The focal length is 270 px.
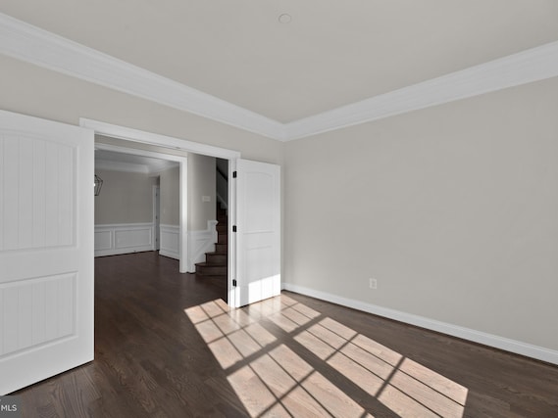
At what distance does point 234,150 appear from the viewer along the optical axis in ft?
12.1

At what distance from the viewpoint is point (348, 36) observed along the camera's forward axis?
2.20 meters

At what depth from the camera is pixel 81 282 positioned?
2.21 m

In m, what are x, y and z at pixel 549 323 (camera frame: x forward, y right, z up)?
(2.46, 2.35, -1.00)

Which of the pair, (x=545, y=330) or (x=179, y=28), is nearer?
(x=179, y=28)

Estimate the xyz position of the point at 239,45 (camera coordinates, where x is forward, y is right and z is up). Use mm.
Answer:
(2282, -339, 1392)

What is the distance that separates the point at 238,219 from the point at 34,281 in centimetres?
217

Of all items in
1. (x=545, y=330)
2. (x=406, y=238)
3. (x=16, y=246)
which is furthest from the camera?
(x=406, y=238)

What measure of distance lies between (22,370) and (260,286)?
2.60 m

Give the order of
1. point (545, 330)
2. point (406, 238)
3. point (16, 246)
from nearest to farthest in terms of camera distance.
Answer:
point (16, 246)
point (545, 330)
point (406, 238)

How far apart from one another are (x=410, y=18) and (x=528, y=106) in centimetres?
150

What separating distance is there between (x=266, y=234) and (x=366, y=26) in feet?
9.10

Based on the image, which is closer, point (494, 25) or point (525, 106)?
point (494, 25)

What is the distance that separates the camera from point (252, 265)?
3.83m

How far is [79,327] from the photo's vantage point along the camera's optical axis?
220 centimetres

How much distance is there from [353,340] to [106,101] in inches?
132

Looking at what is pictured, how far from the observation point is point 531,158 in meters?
2.56

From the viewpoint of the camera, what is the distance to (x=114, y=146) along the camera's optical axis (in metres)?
4.91

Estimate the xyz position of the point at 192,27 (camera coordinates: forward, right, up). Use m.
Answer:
(2.04, -0.67, 1.39)

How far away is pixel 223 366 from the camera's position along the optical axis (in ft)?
7.47

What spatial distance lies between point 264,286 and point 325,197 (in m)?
1.60

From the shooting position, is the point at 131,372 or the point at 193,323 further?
the point at 193,323

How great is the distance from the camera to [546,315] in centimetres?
248
